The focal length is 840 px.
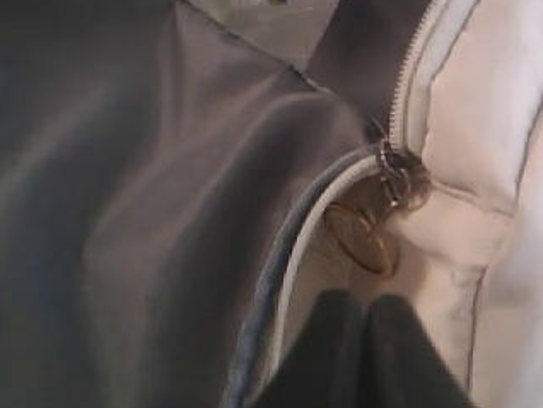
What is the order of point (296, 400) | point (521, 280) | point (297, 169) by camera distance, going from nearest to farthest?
point (296, 400)
point (521, 280)
point (297, 169)

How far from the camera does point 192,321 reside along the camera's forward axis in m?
0.304

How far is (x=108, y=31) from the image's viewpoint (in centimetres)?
34.9

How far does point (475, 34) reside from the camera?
222 mm

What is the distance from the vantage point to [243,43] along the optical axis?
327 mm

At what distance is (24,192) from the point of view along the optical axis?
1.108 ft

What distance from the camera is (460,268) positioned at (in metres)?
0.216

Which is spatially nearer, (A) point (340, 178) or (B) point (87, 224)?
(A) point (340, 178)

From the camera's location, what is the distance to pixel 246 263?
0.293 m

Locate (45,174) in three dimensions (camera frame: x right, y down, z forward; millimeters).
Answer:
(-87, -12, 339)

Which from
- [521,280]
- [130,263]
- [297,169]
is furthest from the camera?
[130,263]

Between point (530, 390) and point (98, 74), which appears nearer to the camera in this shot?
point (530, 390)

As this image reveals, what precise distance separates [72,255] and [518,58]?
7.48 inches

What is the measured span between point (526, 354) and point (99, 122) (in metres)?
0.196

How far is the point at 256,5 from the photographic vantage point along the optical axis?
1.294 feet

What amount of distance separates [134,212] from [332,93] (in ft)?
0.321

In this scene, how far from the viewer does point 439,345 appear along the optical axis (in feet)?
0.764

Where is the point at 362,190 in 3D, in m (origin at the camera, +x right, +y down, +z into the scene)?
(0.027, -0.004, 0.247)

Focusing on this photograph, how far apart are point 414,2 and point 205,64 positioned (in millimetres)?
93

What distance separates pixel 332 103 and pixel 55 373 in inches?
6.02

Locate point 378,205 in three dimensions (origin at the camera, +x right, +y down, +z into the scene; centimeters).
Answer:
(3.1, 0.1, 24.5)

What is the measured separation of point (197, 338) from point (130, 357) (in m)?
0.029
